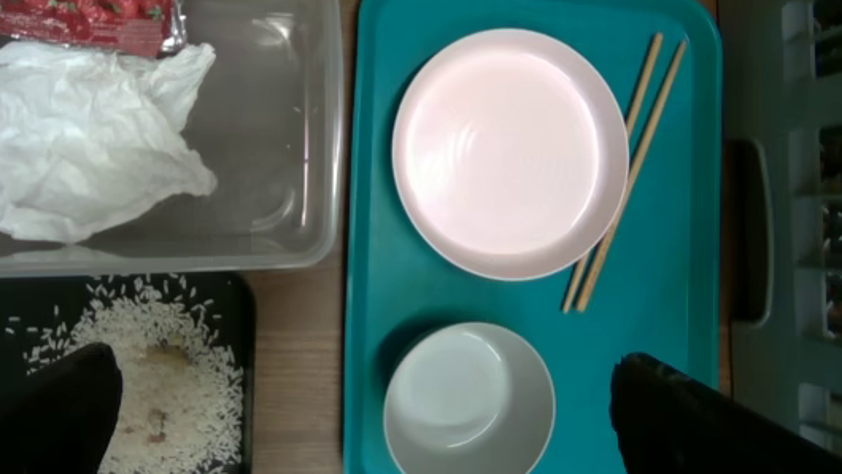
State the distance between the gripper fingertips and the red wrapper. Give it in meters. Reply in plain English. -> Something like 0.316 m.
